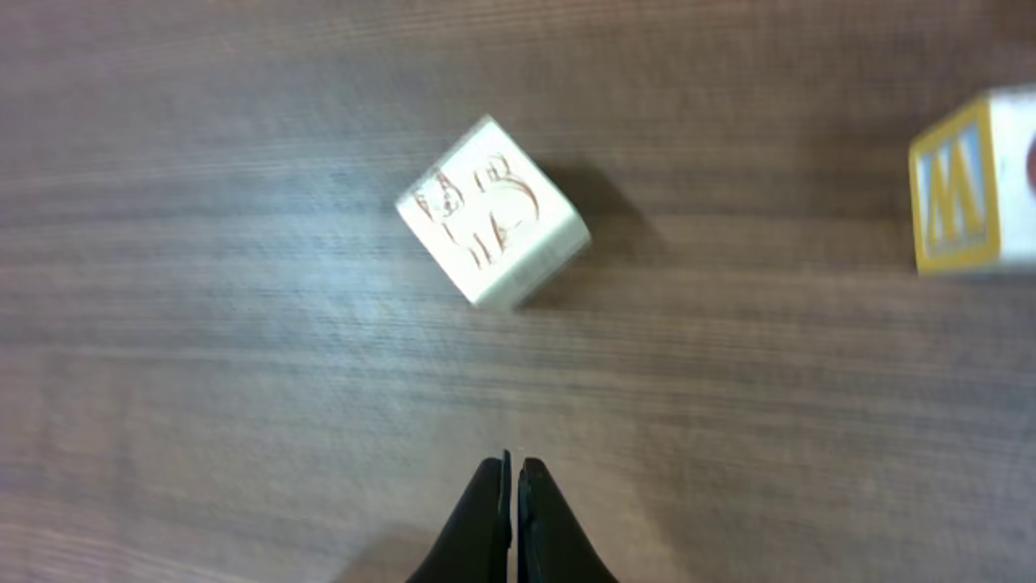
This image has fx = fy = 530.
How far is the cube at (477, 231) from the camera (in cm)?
11.6
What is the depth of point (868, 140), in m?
0.12
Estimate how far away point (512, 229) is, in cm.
11.3
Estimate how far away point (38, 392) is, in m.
0.19
